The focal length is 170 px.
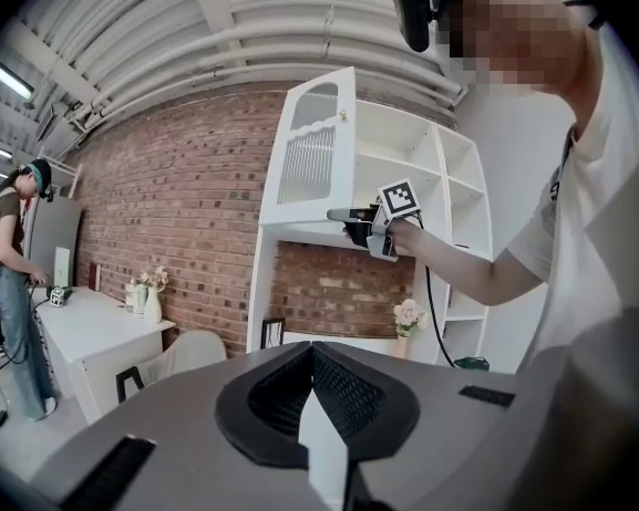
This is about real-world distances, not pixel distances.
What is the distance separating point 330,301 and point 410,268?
47.7 centimetres

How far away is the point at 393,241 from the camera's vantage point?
34.1 cm

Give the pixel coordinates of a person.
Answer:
[10, 254]

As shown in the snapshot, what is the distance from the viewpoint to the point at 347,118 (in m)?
0.557

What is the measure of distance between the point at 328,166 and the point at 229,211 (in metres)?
0.590

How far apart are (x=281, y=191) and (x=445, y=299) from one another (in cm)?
70.9

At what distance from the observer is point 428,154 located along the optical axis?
670 millimetres

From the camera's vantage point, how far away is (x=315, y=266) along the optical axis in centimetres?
82.6

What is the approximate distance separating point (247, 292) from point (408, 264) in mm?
869

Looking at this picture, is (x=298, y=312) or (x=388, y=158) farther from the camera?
(x=298, y=312)

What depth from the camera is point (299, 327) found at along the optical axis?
31.38 inches

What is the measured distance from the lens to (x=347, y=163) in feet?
1.753

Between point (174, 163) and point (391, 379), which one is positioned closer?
point (391, 379)

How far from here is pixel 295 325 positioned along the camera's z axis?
2.613ft

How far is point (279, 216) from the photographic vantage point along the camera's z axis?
1.670ft

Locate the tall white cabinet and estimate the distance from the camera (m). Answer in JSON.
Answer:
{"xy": [447, 199], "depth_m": 0.576}

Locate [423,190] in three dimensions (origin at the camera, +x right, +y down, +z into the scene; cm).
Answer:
(50.1, -31.3, 70.9)

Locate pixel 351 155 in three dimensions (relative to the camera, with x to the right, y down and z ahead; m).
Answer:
(0.115, -0.353, 0.537)

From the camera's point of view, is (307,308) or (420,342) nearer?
(420,342)
